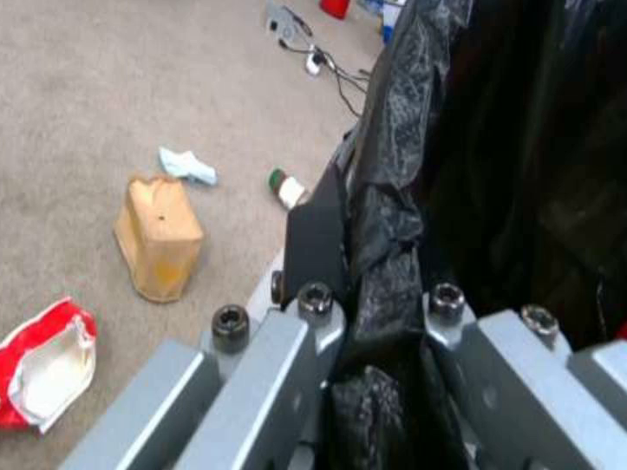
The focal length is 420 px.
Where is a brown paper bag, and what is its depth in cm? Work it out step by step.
Position in the image: (159, 237)
Endpoints: (120, 251), (198, 222)
Size in the image = √((198 − 120)² + (251 − 222)²) = 83 px
Physical size ≈ 12.9 cm
Depth = focal length × physical size ÷ size in the image = 420 × 12.9 ÷ 83 = 65.3 cm
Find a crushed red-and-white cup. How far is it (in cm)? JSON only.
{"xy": [20, 369], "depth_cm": 44.6}
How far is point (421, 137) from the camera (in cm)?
11.9
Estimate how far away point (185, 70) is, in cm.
128.6
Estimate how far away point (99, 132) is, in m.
0.89
